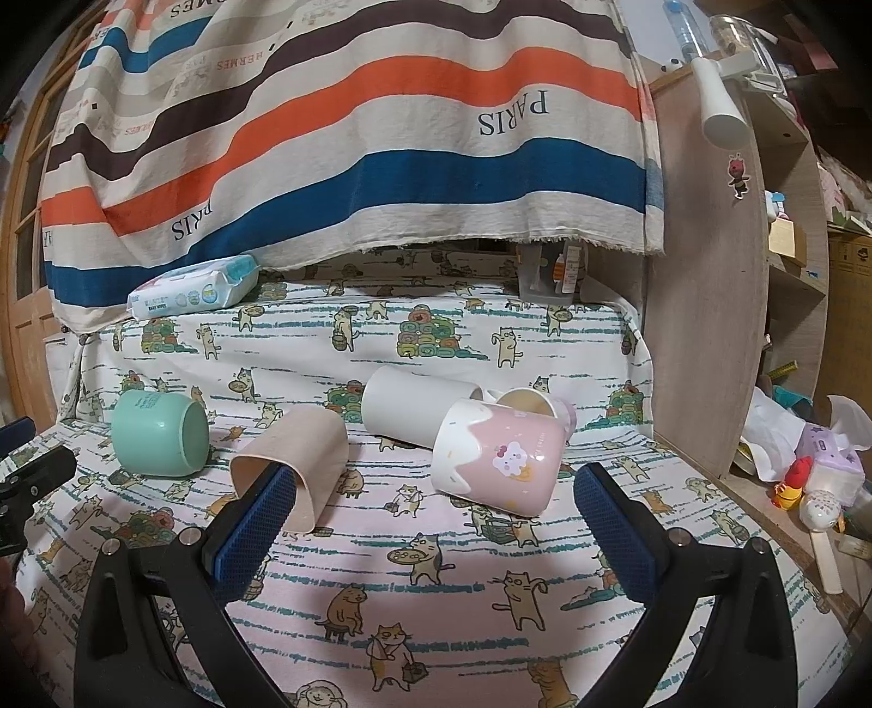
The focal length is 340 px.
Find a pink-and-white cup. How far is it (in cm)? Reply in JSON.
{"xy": [495, 456], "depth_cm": 22.8}
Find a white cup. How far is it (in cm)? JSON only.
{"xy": [404, 407], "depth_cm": 33.4}
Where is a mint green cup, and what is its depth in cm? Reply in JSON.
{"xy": [158, 431], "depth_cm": 22.6}
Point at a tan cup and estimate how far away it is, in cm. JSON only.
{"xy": [310, 438], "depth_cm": 24.5}
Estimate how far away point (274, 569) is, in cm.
18.0
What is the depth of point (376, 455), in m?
0.34
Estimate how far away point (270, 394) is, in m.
0.41
